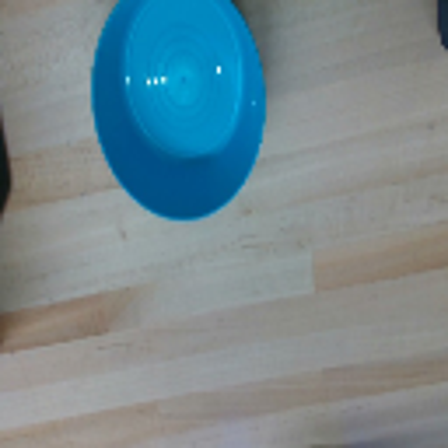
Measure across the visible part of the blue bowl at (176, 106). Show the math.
True span ≈ 13.7 cm
Edge pixels: (92, 110), (264, 110)
Apparent span = 264 - 92 = 172 px
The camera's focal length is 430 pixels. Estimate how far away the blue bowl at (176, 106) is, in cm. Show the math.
Distance = focal length · true span / apparent span = 430 · 13.7 / 172 = 34.2 cm
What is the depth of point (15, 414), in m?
0.469
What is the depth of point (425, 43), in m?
0.346
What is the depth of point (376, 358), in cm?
43.5
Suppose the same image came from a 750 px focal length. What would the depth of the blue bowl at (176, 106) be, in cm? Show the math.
Distance = focal length · true span / apparent span = 750 · 13.7 / 172 = 59.7 cm
